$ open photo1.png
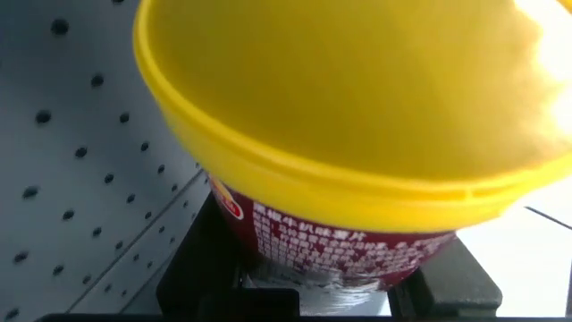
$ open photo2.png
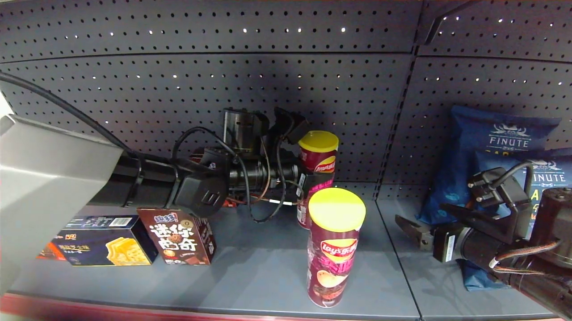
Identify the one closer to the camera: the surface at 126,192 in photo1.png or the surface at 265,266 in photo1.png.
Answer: The surface at 265,266 in photo1.png
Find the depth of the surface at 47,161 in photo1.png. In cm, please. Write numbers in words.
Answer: Fourteen centimetres
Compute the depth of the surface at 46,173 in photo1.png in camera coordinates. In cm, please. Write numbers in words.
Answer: Fourteen centimetres
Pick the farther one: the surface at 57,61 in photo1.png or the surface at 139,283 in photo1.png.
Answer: The surface at 139,283 in photo1.png
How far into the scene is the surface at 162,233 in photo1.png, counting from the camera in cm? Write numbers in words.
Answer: Twenty-four centimetres
